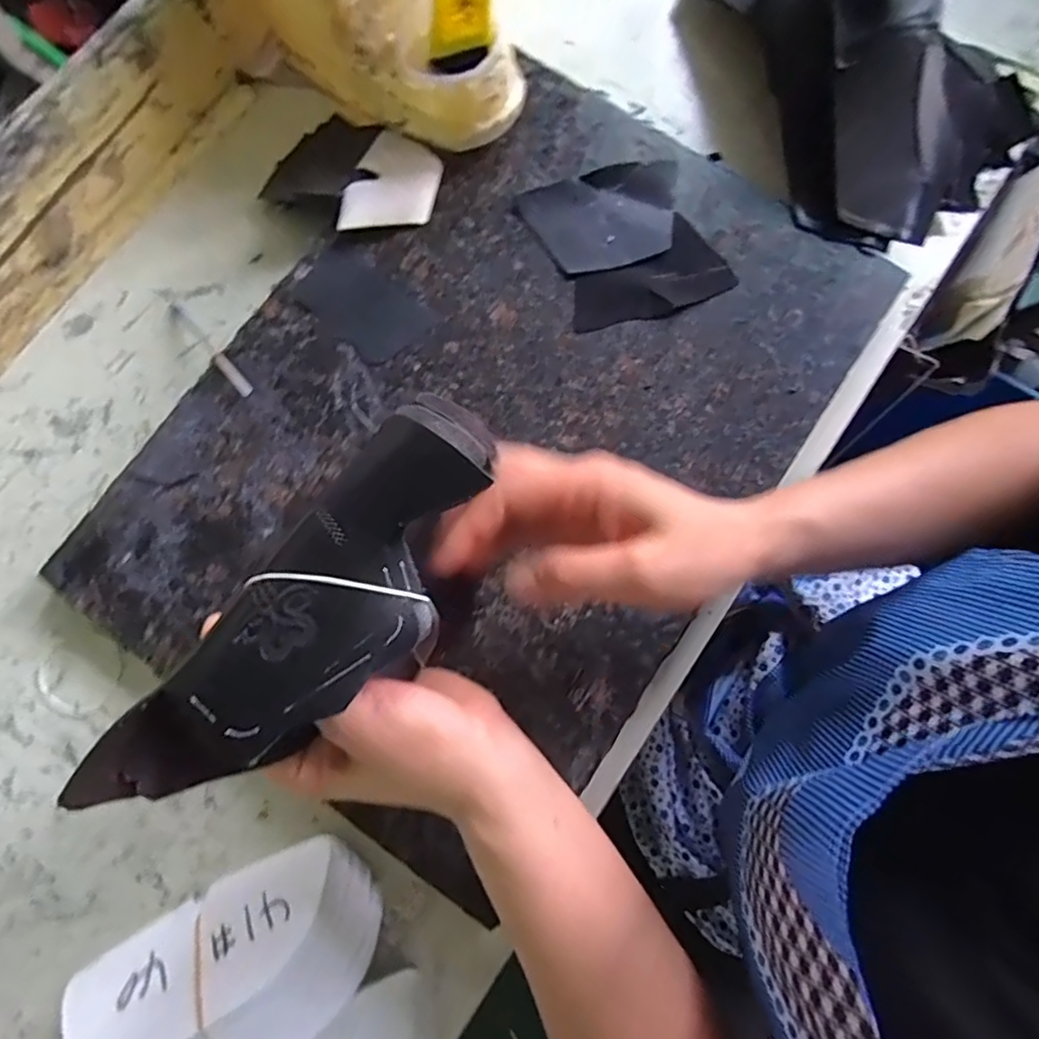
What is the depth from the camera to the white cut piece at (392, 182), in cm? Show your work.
Opposite edges: (344, 189), (439, 188)
True span parallel to the image plane ≈ 6.7 cm
Apparent span = √((439 − 344)² + (189 − 188)²) = 95 px
Focal length ≈ 600 px
Depth = focal length × true span / apparent span = 600 × 6.7 / 95 = 42.3 cm
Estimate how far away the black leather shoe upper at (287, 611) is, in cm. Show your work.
Opposite edges: (446, 400), (79, 810)
True span parallel to the image plane ≈ 22.0 cm
Apparent span = √((446 − 79)² + (810 − 400)²) = 550 px
Depth = focal length × true span / apparent span = 600 × 22.0 / 550 = 24.0 cm
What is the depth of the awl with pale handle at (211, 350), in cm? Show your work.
Opposite edges: (169, 303), (250, 395)
True span parallel to the image plane ≈ 8.4 cm
Apparent span = √((250 − 169)² + (395 − 303)²) = 123 px
Depth = focal length × true span / apparent span = 600 × 8.4 / 123 = 41.0 cm
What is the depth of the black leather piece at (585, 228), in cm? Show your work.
Opposite edges: (535, 234), (671, 211)
True span parallel to the image plane ≈ 9.6 cm
Apparent span = √((671 − 535)² + (234 − 211)²) = 138 px
Depth = focal length × true span / apparent span = 600 × 9.6 / 138 = 41.7 cm
